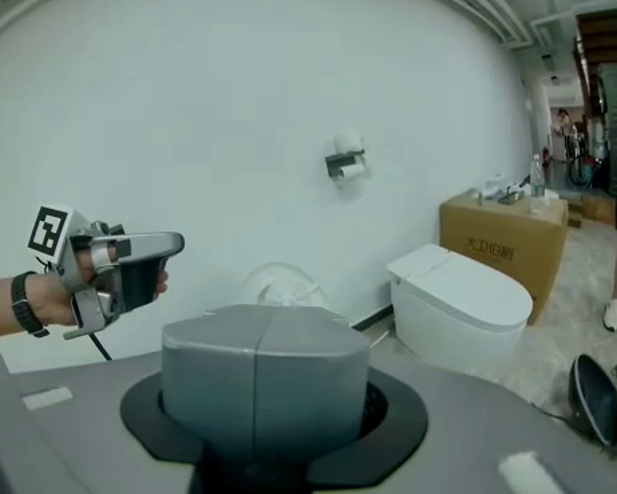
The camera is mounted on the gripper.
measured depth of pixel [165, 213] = 70.2 cm
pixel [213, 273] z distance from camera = 85.1 cm
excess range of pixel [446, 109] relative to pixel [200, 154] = 48.5 cm
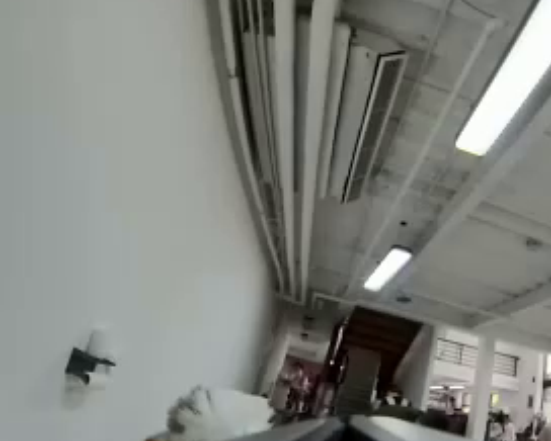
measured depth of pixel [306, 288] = 416.4 cm
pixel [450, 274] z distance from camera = 306.2 cm
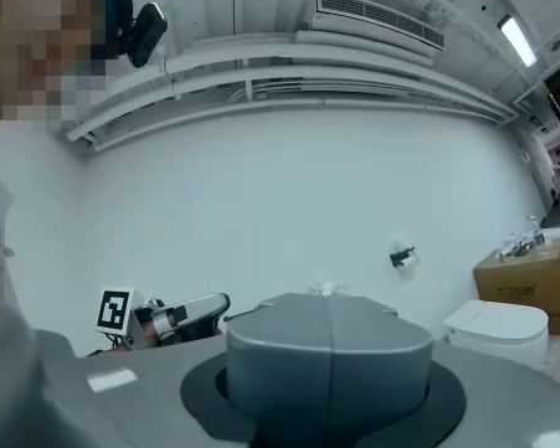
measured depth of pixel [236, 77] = 113.7 cm
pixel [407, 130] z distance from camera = 149.8 cm
